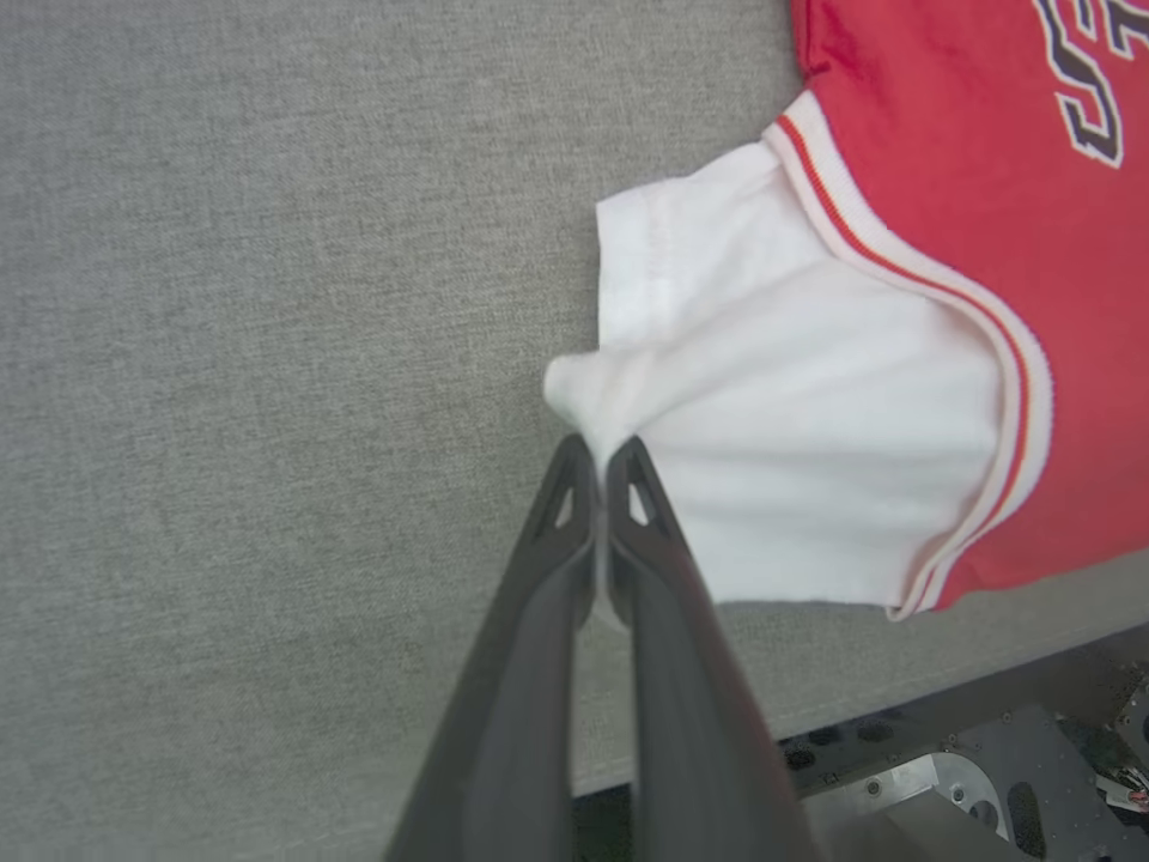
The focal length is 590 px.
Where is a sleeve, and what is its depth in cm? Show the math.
Pixel: (796, 456)
Endpoints: (601, 249), (930, 539)
Span in pixels = √((930 − 601)² + (539 − 249)²) = 439 px
Real span ≈ 12.0 cm
Distance from the camera = focal length × real span ÷ span in pixels = 590 × 12.0 ÷ 439 = 16.1 cm
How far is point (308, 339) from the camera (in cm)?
13.5
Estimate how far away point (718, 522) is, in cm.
14.9
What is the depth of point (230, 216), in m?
0.133
